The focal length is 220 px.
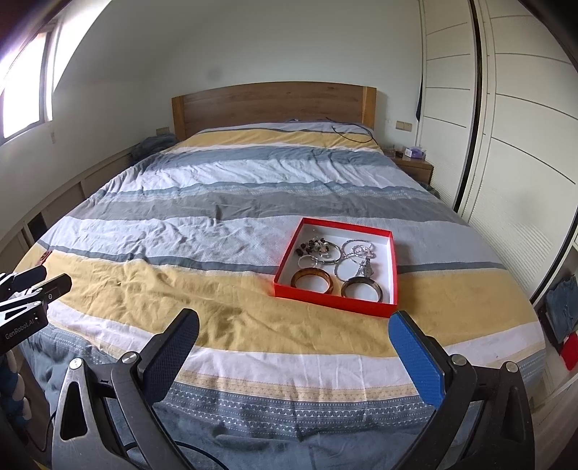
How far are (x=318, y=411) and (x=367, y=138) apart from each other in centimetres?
163.4

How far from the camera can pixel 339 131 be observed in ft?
4.79

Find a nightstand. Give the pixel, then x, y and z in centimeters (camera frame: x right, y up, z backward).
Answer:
(415,165), at (100.6, 67.8, -156.6)

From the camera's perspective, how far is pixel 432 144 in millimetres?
1515

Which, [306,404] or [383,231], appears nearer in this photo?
[306,404]

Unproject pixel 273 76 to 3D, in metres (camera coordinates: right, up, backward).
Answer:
(-0.180, 1.466, -1.498)

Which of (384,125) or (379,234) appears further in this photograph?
(384,125)

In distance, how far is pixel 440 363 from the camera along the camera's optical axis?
6.0 cm

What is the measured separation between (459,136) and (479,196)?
48.1 centimetres

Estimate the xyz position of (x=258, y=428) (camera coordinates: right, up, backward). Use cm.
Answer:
(-4.3, -21.6, -19.8)

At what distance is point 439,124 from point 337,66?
39.07 inches

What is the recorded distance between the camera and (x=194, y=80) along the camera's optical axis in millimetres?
1466

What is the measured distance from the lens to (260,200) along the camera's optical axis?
2.162 ft

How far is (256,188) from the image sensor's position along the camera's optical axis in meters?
0.73

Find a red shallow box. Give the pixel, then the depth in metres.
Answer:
[393,274], 0.372 metres

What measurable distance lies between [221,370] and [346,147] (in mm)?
1438

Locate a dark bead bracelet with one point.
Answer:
(307, 248)

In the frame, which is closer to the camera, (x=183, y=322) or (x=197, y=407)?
(x=183, y=322)

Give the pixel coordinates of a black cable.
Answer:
(359, 142)

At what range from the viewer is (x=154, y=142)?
1.63 metres

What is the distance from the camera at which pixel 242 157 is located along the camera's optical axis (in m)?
1.10
